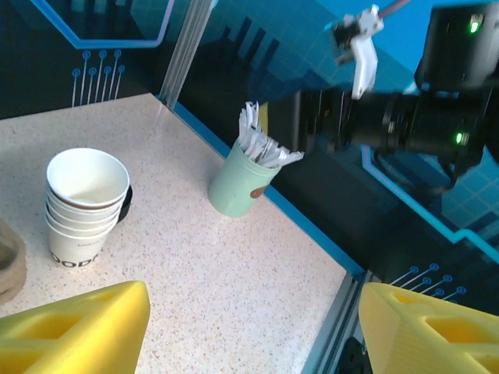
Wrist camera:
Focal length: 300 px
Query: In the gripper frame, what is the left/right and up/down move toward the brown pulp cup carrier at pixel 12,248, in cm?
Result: Shift 27.5 cm left and 14.6 cm down.
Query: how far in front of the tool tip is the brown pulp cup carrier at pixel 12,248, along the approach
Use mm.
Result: About 200 mm along the axis.
